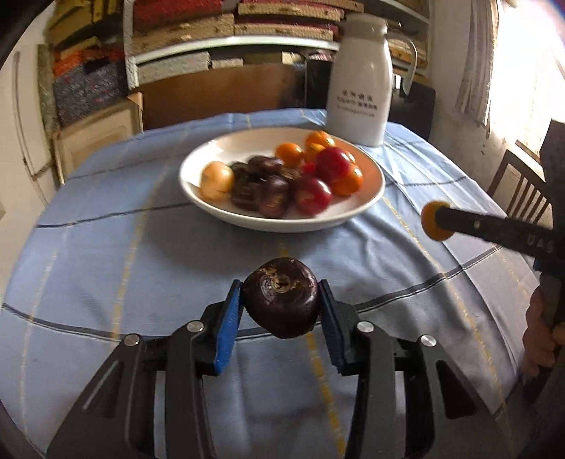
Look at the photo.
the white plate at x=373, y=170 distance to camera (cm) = 26.3
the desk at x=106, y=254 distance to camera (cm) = 18.6
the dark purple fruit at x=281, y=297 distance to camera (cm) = 10.6
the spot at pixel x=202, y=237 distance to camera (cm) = 21.1
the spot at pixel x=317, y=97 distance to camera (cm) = 98.9
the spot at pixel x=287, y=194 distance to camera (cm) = 20.9
